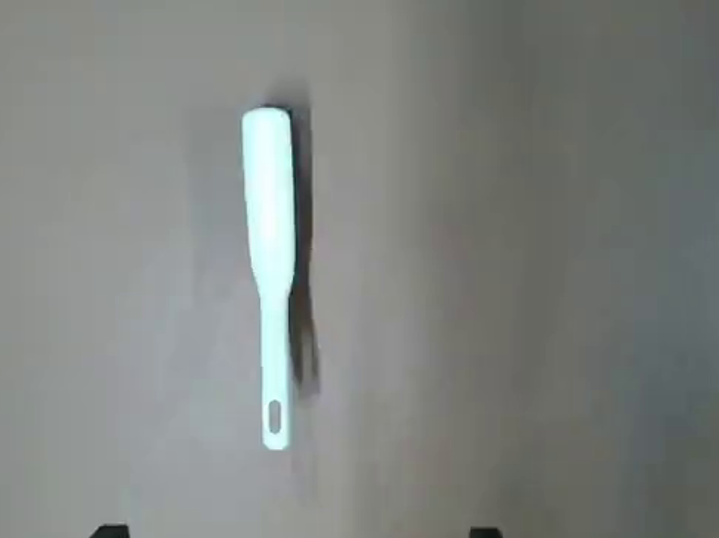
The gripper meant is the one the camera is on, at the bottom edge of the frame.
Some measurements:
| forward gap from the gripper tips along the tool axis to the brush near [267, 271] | 33.3 cm |
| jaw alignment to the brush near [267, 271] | left by 5.3 cm, up by 7.5 cm |
